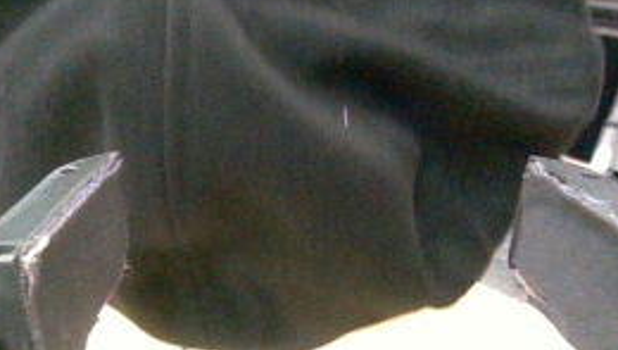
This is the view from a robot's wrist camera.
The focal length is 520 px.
Operator: How far away from the viewer does point <597, 298> sit?
Robot: 3 inches
Operator: Point <571, 279> is how far from the camera?
Robot: 3 inches
Operator: What is the Euclidean distance between point <8, 322> and point <597, 298>?
Robot: 3 inches
Operator: How far back from the lens is point <557, 294>?
Robot: 4 inches
Operator: Camera-to-point <612, 346> range?
Robot: 3 inches
